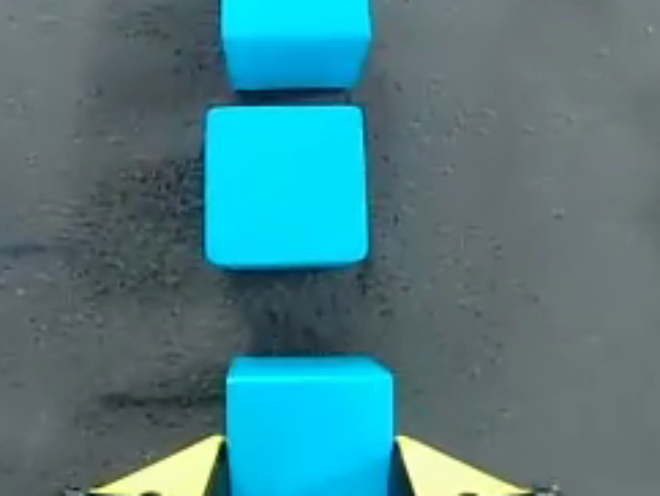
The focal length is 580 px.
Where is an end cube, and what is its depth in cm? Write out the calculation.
Pixel: (309, 440)
Edge pixels: (227, 444), (394, 444)
Size in pixels = 394 - 227 = 167 px
Real size ≈ 3.1 cm
Distance from the camera = focal length × real size / size in pixels = 580 × 3.1 / 167 = 10.8 cm
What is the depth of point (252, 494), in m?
0.10
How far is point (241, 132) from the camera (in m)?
0.11
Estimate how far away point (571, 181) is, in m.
0.14
